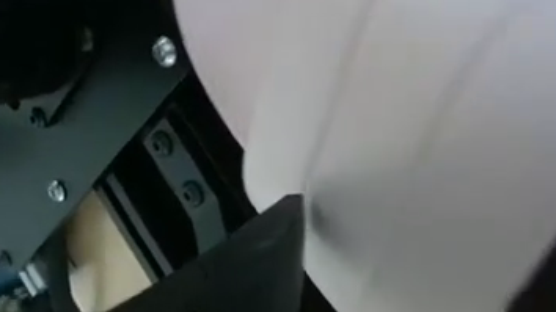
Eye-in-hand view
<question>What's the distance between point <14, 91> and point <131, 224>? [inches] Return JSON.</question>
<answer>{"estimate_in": 2.8}</answer>
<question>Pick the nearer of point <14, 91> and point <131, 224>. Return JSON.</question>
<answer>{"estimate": "point <14, 91>"}</answer>
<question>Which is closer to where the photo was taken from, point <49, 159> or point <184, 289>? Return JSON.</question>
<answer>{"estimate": "point <184, 289>"}</answer>
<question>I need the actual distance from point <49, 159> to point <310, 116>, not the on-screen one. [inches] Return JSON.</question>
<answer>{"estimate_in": 6.6}</answer>
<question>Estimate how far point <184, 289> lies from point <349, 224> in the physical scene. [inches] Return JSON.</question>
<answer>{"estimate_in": 1.7}</answer>
